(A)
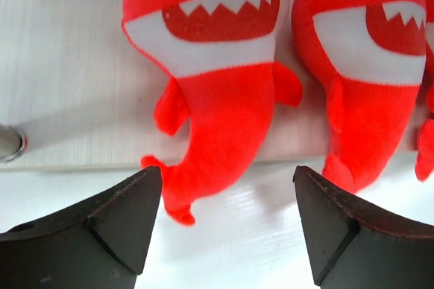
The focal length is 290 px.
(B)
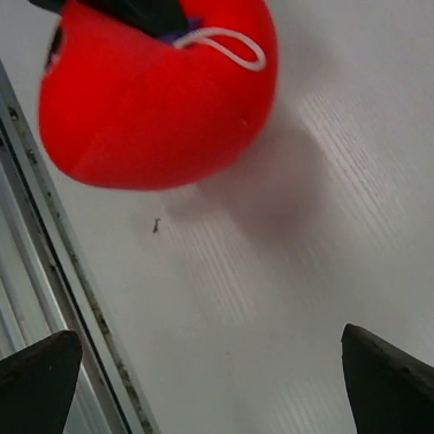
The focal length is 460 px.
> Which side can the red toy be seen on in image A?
Right.
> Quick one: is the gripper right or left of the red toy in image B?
Right.
